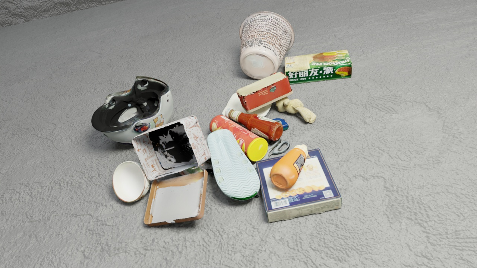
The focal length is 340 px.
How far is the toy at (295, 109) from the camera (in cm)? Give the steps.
Opposite edges: (275, 102), (316, 117)
Real span across the line of sight ≈ 14.1 cm
Span in pixels = √((316 - 275)² + (117 - 102)²) = 44 px
Distance from the camera = focal length × real span / span in pixels = 340 × 14.1 / 44 = 109.0 cm
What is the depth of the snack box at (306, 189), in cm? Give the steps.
Opposite edges: (262, 199), (335, 183)
Real span across the line of sight ≈ 19.1 cm
Span in pixels = √((335 - 262)² + (199 - 183)²) = 75 px
Distance from the camera = focal length × real span / span in pixels = 340 × 19.1 / 75 = 86.6 cm
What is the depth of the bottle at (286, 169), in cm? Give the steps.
Opposite edges: (302, 144), (280, 188)
Real span across the line of sight ≈ 12.5 cm
Span in pixels = √((302 - 280)² + (188 - 144)²) = 49 px
Distance from the camera = focal length × real span / span in pixels = 340 × 12.5 / 49 = 86.7 cm
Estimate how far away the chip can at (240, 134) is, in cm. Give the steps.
Opposite edges: (211, 119), (265, 155)
Real span across the line of sight ≈ 19.5 cm
Span in pixels = √((265 - 211)² + (155 - 119)²) = 65 px
Distance from the camera = focal length × real span / span in pixels = 340 × 19.5 / 65 = 102.0 cm
